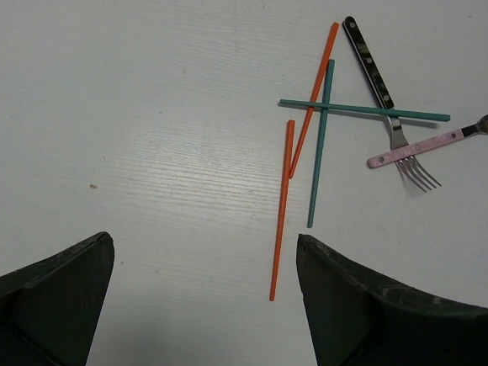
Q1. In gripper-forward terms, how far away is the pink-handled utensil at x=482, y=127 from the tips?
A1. 227 mm

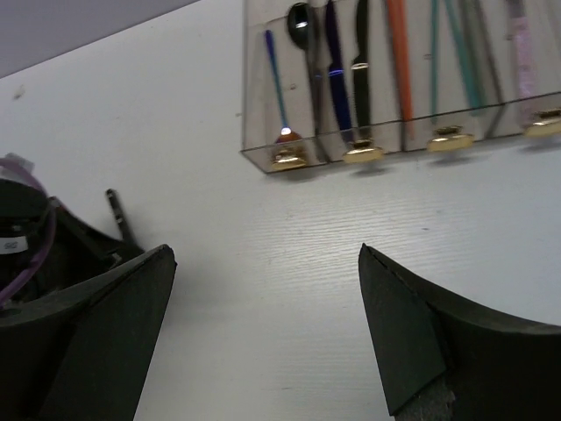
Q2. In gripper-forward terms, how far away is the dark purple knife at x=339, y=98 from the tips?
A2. 276 mm

